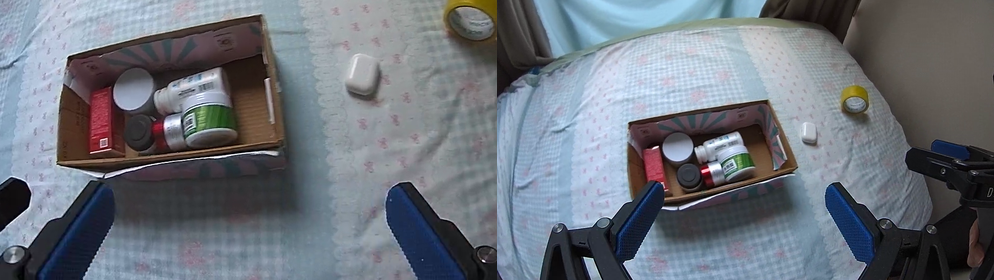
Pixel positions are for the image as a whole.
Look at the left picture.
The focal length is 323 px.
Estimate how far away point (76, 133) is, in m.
0.43
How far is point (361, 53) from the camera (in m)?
0.43
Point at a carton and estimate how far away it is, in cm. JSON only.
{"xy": [103, 123], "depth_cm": 44.7}
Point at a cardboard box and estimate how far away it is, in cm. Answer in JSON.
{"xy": [172, 91], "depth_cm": 43.8}
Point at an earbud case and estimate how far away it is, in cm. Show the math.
Location: (362, 75)
Opposite edges: (346, 70), (378, 79)
Size in pixels = √((378 - 346)² + (79 - 70)²) = 33 px
Real size ≈ 4.5 cm
Distance from the camera = focal length × real size / size in pixels = 323 × 4.5 / 33 = 44.0 cm
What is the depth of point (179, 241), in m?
0.40
